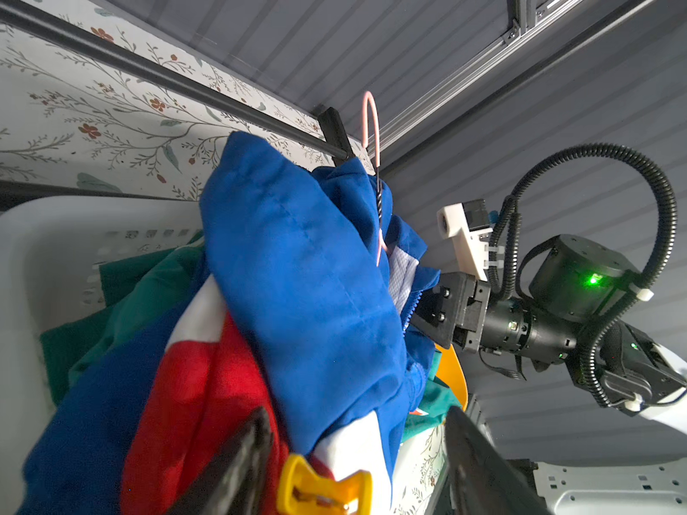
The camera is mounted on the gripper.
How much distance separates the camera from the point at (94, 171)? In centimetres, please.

approx. 27 cm

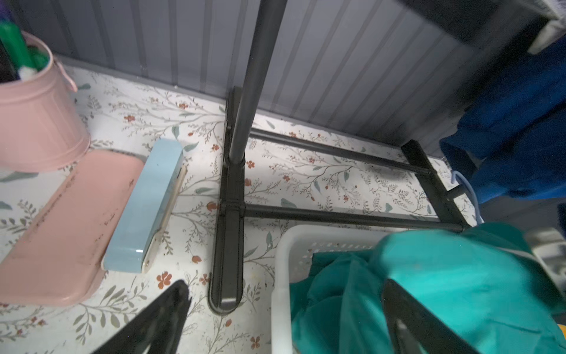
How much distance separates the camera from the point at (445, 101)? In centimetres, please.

approx. 55 cm

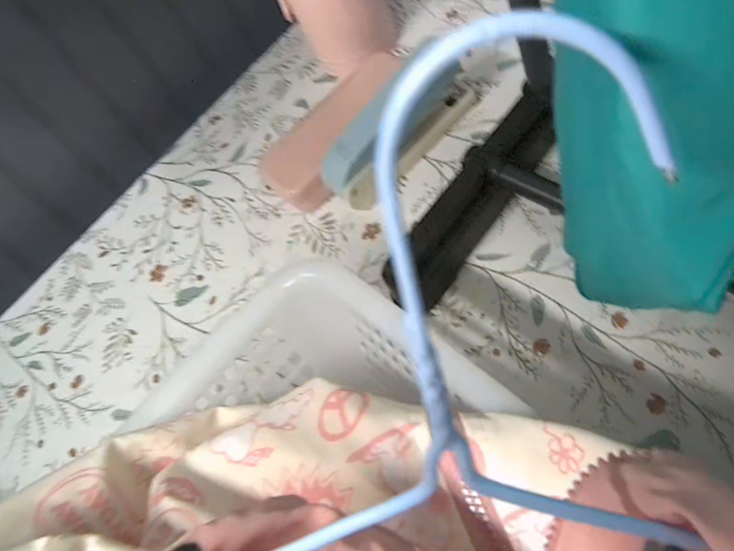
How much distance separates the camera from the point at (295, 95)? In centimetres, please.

approx. 65 cm

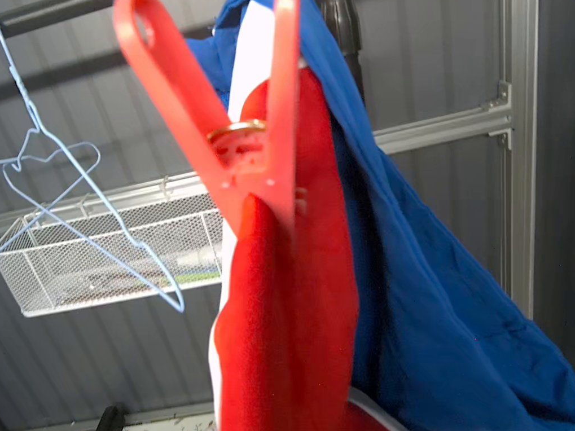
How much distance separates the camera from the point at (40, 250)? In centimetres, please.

approx. 54 cm

